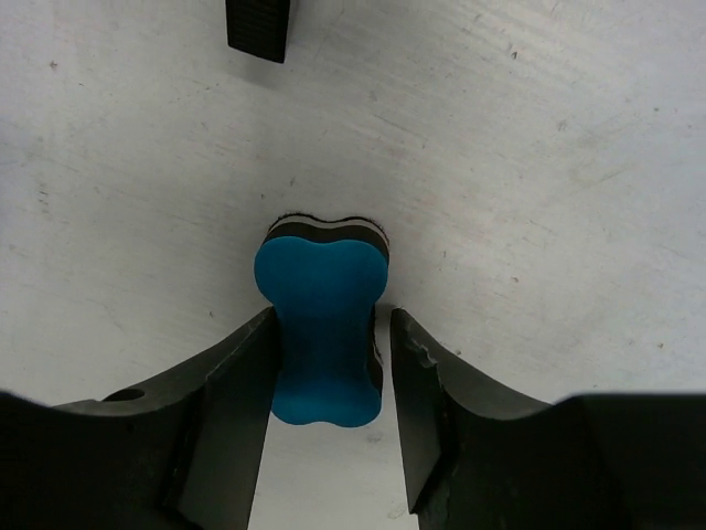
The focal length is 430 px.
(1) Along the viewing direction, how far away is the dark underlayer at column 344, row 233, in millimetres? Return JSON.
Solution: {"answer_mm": 123}
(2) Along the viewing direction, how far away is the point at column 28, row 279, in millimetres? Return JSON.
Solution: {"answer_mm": 150}
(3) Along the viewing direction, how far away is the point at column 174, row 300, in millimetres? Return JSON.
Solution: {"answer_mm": 152}
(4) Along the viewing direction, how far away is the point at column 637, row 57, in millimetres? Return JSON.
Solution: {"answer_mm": 112}
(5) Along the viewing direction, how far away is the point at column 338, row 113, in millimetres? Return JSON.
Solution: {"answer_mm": 121}
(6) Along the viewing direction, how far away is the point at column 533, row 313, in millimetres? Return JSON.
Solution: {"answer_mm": 150}
